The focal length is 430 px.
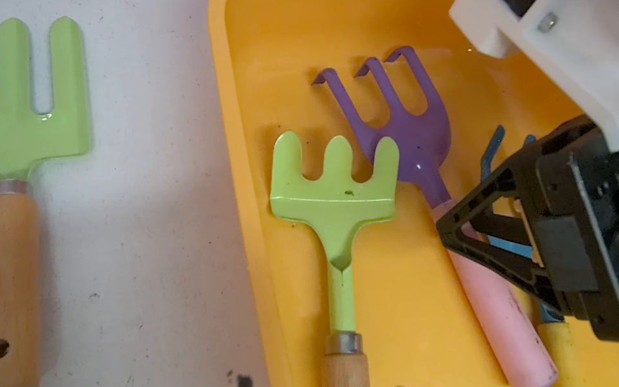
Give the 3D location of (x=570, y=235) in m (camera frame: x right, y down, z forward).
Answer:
(0.094, 0.014, 0.154)

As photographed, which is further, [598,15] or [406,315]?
[406,315]

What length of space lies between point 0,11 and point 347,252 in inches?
9.23

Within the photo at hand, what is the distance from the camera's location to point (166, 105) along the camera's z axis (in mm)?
250

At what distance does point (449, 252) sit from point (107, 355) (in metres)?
0.19

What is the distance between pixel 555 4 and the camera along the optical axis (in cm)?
16.0

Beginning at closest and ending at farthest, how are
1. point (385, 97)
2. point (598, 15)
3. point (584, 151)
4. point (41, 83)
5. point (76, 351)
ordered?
1. point (584, 151)
2. point (598, 15)
3. point (76, 351)
4. point (41, 83)
5. point (385, 97)

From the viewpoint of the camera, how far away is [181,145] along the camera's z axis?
243 mm

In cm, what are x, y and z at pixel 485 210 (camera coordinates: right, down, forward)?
(9.1, 0.8, 21.8)

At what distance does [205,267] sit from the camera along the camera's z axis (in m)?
0.22

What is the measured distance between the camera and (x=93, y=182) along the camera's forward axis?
225 millimetres

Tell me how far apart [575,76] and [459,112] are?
0.489ft

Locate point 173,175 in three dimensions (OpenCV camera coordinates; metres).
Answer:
(-0.074, -0.010, 0.236)

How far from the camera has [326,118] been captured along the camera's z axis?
273 mm

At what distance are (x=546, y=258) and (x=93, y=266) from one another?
7.93 inches

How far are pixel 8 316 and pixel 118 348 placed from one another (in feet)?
0.15

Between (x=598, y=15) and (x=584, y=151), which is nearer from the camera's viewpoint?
(x=584, y=151)

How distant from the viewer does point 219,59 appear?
0.628ft

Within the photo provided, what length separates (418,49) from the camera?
0.31 metres

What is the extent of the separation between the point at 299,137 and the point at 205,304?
0.11 m

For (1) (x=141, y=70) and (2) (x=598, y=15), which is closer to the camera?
(2) (x=598, y=15)

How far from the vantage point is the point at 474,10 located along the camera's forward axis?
0.18 m

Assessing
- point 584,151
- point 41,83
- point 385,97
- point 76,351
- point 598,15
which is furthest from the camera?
point 385,97
